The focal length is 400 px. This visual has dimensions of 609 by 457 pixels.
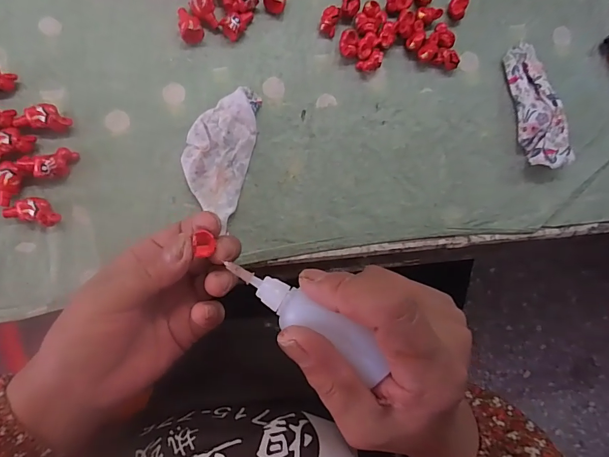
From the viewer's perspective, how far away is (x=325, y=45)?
1.051 feet

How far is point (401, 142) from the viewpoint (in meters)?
0.33

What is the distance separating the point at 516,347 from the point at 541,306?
13.4 centimetres

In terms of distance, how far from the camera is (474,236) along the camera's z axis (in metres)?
0.34

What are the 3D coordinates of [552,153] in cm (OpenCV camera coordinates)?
(19.7, -6.0, 33.6)

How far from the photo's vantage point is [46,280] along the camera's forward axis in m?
0.28

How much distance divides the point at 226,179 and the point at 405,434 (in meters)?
0.20

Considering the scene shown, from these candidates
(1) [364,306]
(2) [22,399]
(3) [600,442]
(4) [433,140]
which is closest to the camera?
(1) [364,306]

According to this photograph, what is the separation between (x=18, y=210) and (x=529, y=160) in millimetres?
396

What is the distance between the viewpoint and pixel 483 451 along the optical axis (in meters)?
0.26

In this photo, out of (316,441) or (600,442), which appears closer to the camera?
(316,441)

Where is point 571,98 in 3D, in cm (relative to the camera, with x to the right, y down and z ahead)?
(23.0, -11.3, 36.6)

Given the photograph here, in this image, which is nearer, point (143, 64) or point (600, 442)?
point (143, 64)

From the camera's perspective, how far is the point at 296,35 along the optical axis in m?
0.32

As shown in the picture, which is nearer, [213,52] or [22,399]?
[22,399]

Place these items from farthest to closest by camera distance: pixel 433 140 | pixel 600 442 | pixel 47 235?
pixel 600 442
pixel 433 140
pixel 47 235

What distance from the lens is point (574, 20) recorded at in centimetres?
35.9

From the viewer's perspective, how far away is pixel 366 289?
0.19 meters

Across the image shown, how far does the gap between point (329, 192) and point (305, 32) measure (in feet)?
0.42

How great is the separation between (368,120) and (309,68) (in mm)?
63

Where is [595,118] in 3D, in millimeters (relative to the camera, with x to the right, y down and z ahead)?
(249, -95, 366)

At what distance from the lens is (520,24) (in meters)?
0.35

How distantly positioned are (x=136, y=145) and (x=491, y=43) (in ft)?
0.99
